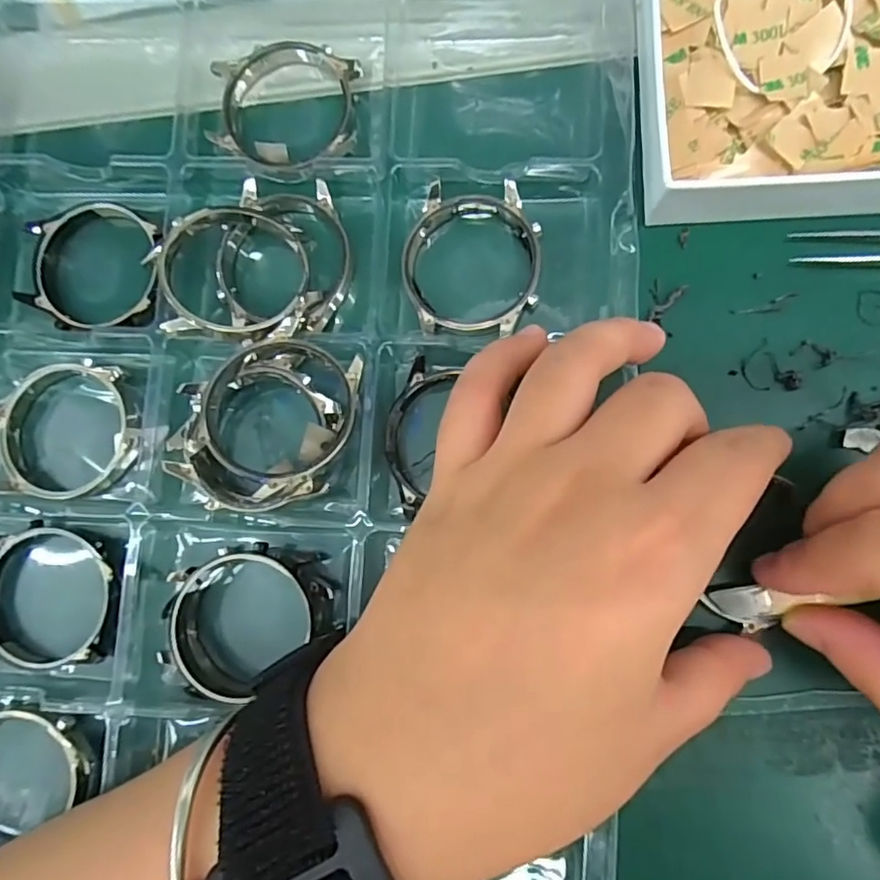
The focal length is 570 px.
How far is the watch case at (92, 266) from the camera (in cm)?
20.0
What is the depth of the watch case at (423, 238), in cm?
19.3
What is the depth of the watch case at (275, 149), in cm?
20.2
